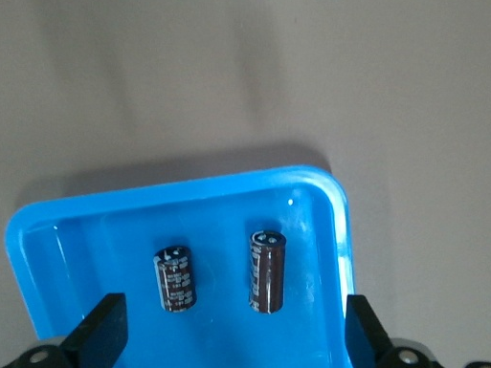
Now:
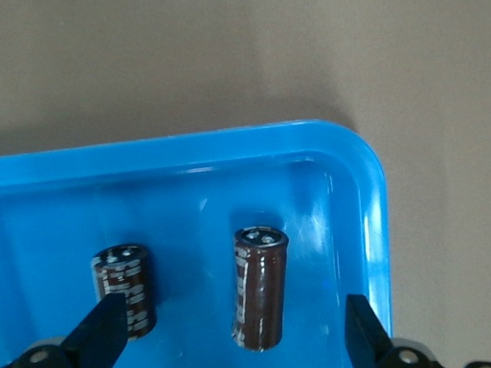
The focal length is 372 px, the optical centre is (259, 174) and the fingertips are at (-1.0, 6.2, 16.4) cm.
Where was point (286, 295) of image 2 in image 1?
[285, 276]
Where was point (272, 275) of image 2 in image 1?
[276, 264]
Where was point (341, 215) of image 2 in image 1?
[320, 222]
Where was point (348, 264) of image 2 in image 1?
[326, 254]
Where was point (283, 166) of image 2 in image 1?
[280, 191]
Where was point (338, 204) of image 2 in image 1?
[318, 214]
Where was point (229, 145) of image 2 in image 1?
[247, 184]
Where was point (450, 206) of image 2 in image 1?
[393, 212]
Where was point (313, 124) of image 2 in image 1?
[300, 169]
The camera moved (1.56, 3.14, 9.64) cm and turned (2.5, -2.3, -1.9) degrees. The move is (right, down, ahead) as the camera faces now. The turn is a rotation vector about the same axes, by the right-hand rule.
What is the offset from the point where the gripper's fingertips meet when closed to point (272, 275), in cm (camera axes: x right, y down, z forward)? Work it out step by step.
In image 1: (276, 264)
Lens distortion: small
Without the rotation = (276, 264) rotated by (-2.5, 2.3, 1.9) degrees = (288, 282)
Disparity in x = 288 - 272 = 16 px
Pixels from centre = 288 - 259 = 29 px
Depth = (focal length · move right - pixels from centre · move ahead) / disparity = (372 · 1.56 - 29 · 9.64) / 16 = (580.32 - 279.56) / 16 = 300.76 / 16 = 18.8 cm
Right of the camera = (x - centre x) · depth / focal length = (272 - 259) · 18.8 / 372 = 0.7 cm
Down from the camera = (y - centre y) · depth / focal length = (275 - 174) · 18.8 / 372 = 5.1 cm
From the fingertips = (right, down, depth) - fingertips = (0.7, 5.1, 18.8) - (-1.0, 6.2, 16.4) = (1.7, -1.1, 2.4) cm
Between the fingers? no
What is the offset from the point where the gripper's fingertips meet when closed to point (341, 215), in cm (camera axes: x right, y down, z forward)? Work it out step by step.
In image 1: (320, 222)
Lens distortion: small
Without the rotation = (320, 222) rotated by (-2.5, 2.3, 1.9) degrees = (334, 241)
Disparity in y = 241 - 215 = 26 px
Pixels from centre = 241 - 174 = 67 px
Depth = (focal length · move down - pixels from centre · move ahead) / disparity = (372 · 3.14 - 67 · 9.64) / 26 = (1168.08 - 645.88) / 26 = 522.2 / 26 = 20.1 cm
Right of the camera = (x - centre x) · depth / focal length = (341 - 259) · 20.1 / 372 = 4.4 cm
Down from the camera = (y - centre y) · depth / focal length = (215 - 174) · 20.1 / 372 = 2.2 cm
From the fingertips = (right, down, depth) - fingertips = (4.4, 2.2, 20.1) - (-1.0, 6.2, 16.4) = (5.4, -4.0, 3.7) cm
Between the fingers? no
